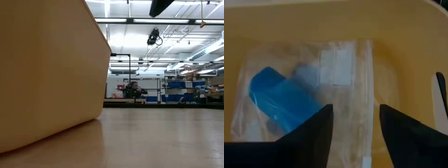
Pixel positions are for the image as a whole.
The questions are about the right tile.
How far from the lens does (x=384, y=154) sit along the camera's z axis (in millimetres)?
225

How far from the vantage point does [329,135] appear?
0.09 meters

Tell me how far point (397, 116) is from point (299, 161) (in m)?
0.06

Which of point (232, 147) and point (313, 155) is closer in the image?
point (232, 147)

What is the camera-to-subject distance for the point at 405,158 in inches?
2.68

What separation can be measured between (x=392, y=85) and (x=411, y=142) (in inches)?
7.11

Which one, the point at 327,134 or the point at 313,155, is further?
the point at 327,134

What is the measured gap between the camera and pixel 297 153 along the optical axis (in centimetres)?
4.5

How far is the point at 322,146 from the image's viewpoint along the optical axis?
76 millimetres

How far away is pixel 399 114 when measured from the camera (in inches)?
3.29

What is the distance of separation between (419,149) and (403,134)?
0.039 feet

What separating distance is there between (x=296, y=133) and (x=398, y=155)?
0.05 m

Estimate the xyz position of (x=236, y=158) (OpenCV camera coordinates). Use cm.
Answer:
(-2.4, 1.8, 3.7)

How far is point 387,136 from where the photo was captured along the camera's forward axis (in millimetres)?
88

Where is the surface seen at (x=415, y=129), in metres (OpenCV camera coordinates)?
(0.035, 0.021, 0.066)

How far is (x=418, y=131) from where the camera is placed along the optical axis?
6.4 cm

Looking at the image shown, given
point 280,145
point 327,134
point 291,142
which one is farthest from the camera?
point 327,134
